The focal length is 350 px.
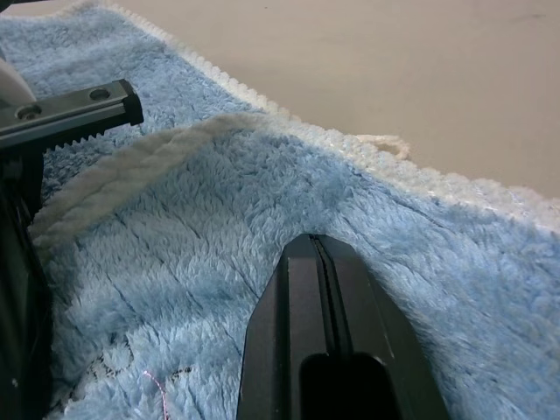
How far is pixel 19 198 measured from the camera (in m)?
0.10

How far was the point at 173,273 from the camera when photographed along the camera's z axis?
9.1cm

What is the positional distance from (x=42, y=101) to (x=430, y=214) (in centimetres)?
10.9

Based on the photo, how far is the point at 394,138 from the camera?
128 millimetres

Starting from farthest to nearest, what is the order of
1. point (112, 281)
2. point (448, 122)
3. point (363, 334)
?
point (448, 122) → point (112, 281) → point (363, 334)

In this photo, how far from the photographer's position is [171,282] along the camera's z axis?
89mm

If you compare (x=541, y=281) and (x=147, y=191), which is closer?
(x=541, y=281)

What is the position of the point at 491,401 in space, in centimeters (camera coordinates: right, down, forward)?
(4.3, 3.8, 6.9)

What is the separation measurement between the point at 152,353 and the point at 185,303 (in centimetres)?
1.4

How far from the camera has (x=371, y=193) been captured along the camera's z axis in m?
0.10

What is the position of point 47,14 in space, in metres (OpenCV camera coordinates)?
(-0.146, -0.126, 0.218)

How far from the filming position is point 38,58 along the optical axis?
0.606ft

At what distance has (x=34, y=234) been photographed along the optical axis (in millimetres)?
99

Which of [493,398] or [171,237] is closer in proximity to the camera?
[493,398]

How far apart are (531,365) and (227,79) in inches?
5.91

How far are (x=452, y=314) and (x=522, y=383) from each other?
1.7 centimetres

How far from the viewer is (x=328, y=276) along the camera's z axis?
0.245 ft

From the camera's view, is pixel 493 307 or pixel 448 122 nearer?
pixel 493 307

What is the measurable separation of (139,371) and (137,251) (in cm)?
3.2

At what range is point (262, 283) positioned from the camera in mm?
89

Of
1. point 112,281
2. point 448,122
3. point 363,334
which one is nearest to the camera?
point 363,334

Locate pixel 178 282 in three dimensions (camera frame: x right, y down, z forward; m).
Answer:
(-0.025, 0.018, 0.089)

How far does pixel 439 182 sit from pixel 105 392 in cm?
10.2
